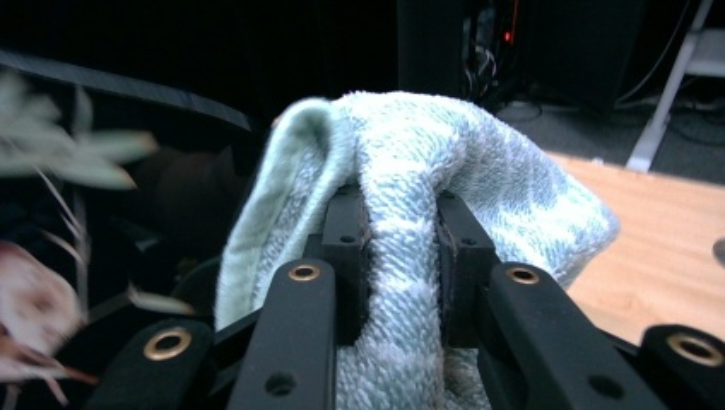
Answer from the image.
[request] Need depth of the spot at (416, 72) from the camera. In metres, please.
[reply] approx. 1.412 metres
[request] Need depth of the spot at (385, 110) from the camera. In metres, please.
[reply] approx. 0.104 metres
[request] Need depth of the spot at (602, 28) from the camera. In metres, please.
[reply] approx. 1.275 metres
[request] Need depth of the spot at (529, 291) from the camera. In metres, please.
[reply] approx. 0.066 metres
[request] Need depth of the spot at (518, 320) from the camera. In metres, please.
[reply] approx. 0.059 metres
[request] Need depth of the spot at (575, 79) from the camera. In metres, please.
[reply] approx. 1.467 metres
